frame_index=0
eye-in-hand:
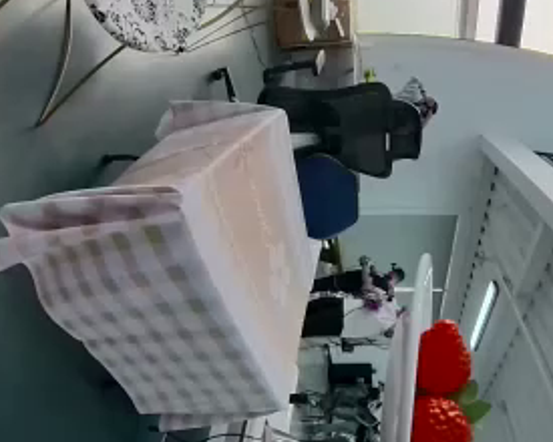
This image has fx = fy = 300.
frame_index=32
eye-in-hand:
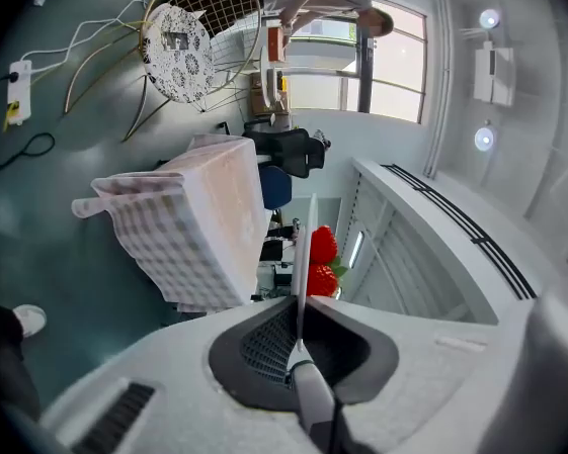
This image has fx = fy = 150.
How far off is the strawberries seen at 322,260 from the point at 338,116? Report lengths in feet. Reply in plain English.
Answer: Approximately 13.9 ft.
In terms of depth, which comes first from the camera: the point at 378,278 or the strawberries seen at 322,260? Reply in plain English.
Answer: The strawberries seen at 322,260 are the nearer one.
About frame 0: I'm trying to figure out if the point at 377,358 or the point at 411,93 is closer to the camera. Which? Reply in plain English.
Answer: That would be the point at 411,93.
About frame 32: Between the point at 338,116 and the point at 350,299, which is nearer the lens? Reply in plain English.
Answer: That's the point at 338,116.
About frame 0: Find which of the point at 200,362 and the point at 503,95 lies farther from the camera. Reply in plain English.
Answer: It's the point at 503,95.
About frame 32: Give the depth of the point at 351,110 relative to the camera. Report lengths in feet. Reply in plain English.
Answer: Roughly 10.1 ft.
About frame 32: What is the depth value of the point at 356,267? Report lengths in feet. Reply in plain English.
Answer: Around 11.9 ft.
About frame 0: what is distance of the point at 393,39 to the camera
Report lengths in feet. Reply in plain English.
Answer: I'd estimate 11.4 ft.
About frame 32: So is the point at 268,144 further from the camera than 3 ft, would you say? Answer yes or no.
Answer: yes
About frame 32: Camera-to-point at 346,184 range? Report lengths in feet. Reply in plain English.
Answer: Somewhere near 13.6 ft.
